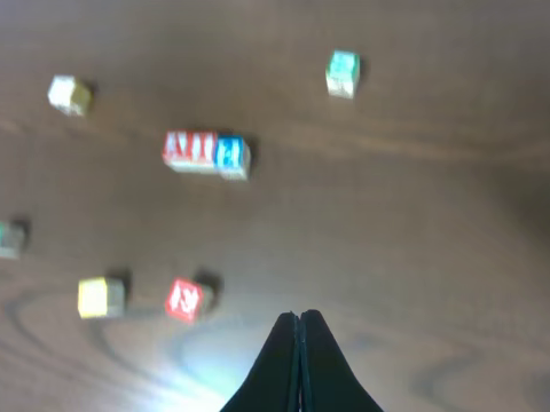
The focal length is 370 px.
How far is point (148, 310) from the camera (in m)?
0.384
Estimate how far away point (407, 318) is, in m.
0.337
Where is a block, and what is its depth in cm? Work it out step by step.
Position in the image: (100, 290)
Edges: (101, 277), (101, 316)
Size in pixels = 316 - 277 = 39 px
Physical size ~ 3.8 cm
Distance = focal length * physical size / size in pixels = 370 * 3.8 / 39 = 36.1 cm
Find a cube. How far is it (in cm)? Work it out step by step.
Position in the image: (342, 70)
Edges: (343, 52), (343, 96)
Size in pixels = 96 - 52 = 44 px
Physical size ~ 4.6 cm
Distance = focal length * physical size / size in pixels = 370 * 4.6 / 44 = 38.7 cm
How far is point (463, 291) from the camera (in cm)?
33.4
